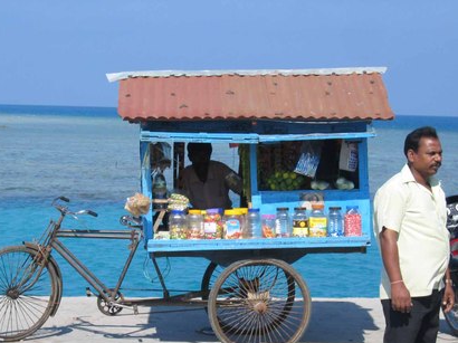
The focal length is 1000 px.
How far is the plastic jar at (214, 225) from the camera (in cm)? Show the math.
Opposite edges: (213, 208), (213, 239)
Real size ≈ 22.4 cm
Apparent size = 239 - 208 = 31 px
Depth = focal length × real size / apparent size = 1000 × 22.4 / 31 = 722.6 cm
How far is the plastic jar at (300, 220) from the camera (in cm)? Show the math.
Opposite edges: (300, 207), (300, 236)
Real size ≈ 21.8 cm
Apparent size = 236 - 207 = 29 px
Depth = focal length × real size / apparent size = 1000 × 21.8 / 29 = 751.7 cm
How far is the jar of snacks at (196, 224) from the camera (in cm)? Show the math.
Opposite edges: (195, 209), (195, 239)
Real size ≈ 22.1 cm
Apparent size = 239 - 209 = 30 px
Depth = focal length × real size / apparent size = 1000 × 22.1 / 30 = 736.7 cm
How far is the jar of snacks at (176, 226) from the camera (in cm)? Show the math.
Opposite edges: (177, 210), (177, 239)
Real size ≈ 21.4 cm
Apparent size = 239 - 210 = 29 px
Depth = focal length × real size / apparent size = 1000 × 21.4 / 29 = 737.9 cm
